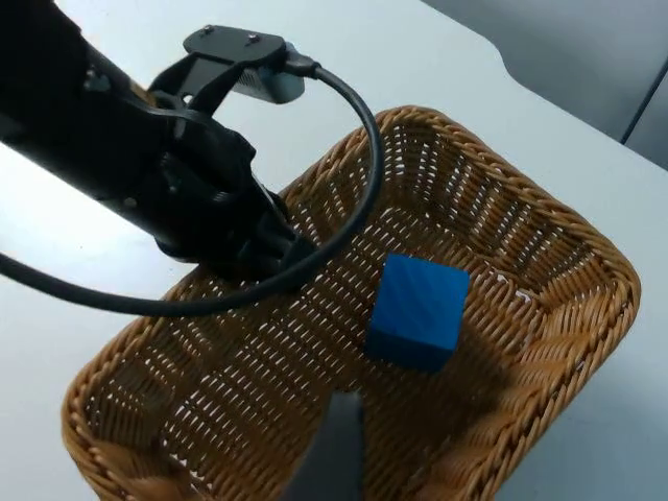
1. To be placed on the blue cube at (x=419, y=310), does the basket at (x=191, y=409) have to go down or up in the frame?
up
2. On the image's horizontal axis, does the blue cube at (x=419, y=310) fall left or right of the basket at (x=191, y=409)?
right
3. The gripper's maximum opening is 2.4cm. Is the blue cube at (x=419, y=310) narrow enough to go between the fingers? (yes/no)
No
